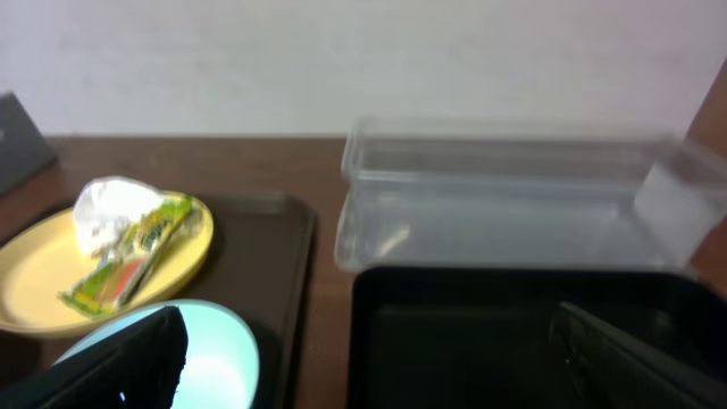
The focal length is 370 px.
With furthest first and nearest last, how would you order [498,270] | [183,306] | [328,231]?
1. [328,231]
2. [498,270]
3. [183,306]

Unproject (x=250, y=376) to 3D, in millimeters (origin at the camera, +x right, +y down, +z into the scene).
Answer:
(-62, 99, 209)

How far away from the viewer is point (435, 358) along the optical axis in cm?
26.5

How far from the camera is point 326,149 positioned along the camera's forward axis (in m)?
0.57

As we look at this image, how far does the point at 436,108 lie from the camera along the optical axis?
584 mm

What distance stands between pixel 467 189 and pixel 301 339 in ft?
0.82

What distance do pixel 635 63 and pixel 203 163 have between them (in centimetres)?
65.3

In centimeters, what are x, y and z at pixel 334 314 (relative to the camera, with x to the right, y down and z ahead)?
(-2.1, 9.1, 30.0)

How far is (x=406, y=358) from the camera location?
0.26 meters

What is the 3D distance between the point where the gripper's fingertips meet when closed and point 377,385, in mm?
176

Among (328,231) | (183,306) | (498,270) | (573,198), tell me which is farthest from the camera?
(573,198)

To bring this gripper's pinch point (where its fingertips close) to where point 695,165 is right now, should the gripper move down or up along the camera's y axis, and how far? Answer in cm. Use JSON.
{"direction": "up", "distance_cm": 6.7}

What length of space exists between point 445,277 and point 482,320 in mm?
47

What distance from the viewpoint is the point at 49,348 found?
268 millimetres

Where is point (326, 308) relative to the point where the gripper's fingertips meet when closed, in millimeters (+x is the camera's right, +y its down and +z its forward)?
(-27, 52, 210)

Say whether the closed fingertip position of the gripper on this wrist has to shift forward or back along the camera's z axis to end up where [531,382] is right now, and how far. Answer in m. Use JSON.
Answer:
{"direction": "forward", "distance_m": 0.154}

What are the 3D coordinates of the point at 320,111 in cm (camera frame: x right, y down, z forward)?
(-6.3, -14.5, 59.0)

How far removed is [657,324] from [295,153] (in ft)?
1.51

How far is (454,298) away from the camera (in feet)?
0.97

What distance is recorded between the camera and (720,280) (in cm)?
33.9

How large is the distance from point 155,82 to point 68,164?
0.560 feet

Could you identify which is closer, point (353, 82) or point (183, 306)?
point (183, 306)

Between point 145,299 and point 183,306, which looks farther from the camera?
point 145,299

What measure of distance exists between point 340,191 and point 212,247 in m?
0.17

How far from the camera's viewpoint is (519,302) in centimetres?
29.8

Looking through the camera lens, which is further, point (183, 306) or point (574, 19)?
point (574, 19)

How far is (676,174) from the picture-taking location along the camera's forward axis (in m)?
0.33
